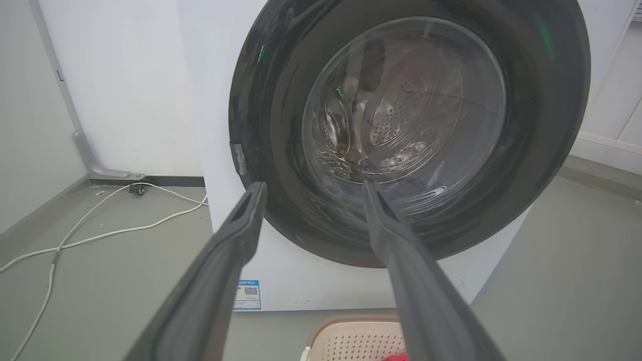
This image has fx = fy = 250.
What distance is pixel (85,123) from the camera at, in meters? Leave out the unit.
0.932
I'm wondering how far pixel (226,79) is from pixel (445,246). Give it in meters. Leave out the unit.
0.454
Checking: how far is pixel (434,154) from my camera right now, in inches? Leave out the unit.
17.8
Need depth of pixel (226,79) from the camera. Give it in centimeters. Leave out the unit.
32.7
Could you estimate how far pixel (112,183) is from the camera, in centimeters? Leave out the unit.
105.7
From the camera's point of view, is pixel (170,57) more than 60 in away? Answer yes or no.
No.
